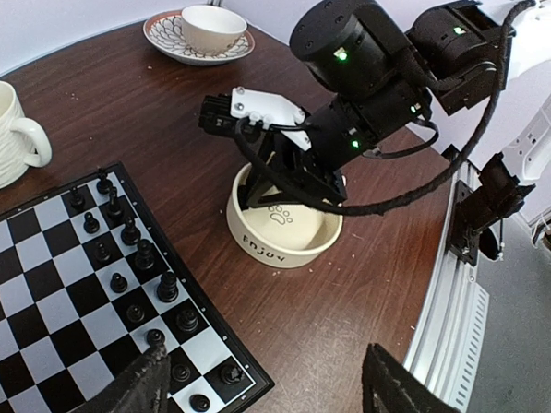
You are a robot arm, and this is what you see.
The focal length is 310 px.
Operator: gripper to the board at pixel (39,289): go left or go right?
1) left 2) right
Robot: 1) left
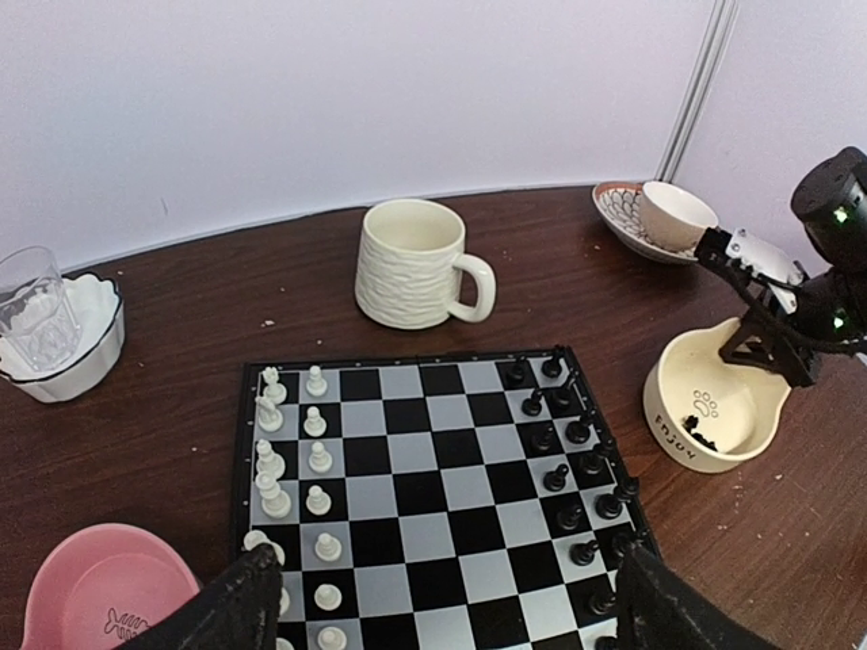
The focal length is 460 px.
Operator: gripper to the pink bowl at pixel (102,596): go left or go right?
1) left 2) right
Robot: 1) left
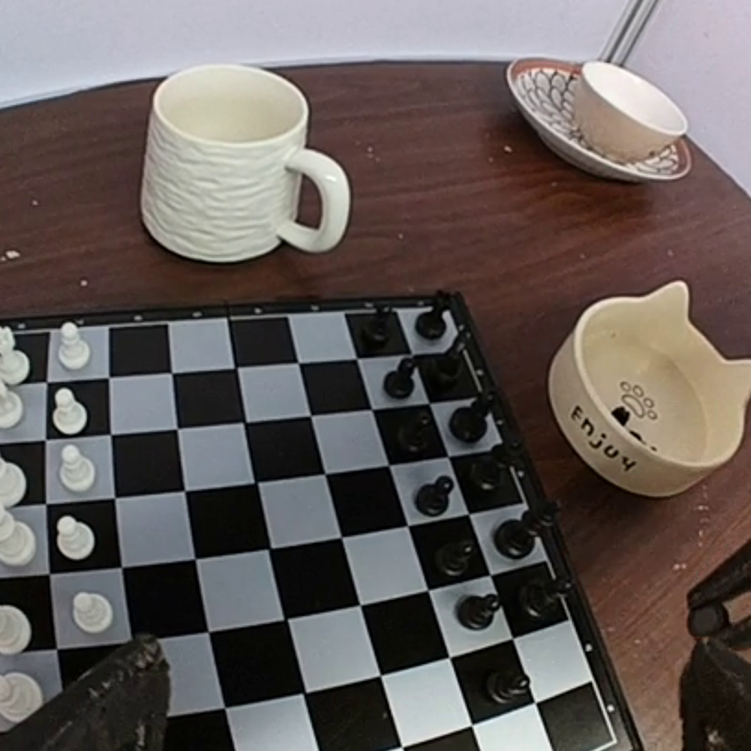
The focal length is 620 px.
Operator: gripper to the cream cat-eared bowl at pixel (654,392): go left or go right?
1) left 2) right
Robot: 2) right
